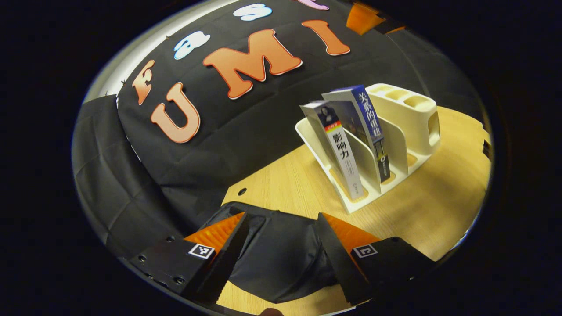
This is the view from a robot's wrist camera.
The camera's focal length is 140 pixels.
In this picture, how far from the camera is point (249, 176)? 59.8 centimetres
Taking depth into account, what's the distance between point (283, 149) and point (249, 176)? 20.0 centimetres
How far is point (259, 161) from me, looking through this camera? 57.7 centimetres
Depth of point (283, 149) from the viewer? 57.2 centimetres
How far does point (290, 148) lie from the point of view of this shot? 57.2 centimetres
Which is closer: point (199, 239), point (258, 163)? point (199, 239)
